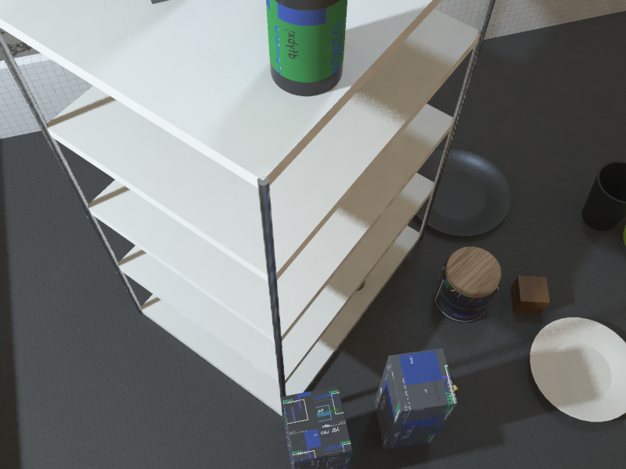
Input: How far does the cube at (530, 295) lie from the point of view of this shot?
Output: About 41.0 inches
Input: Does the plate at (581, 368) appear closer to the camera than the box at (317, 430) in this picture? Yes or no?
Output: No
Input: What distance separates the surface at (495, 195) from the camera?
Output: About 46.5 inches
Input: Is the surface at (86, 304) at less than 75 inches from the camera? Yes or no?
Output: Yes
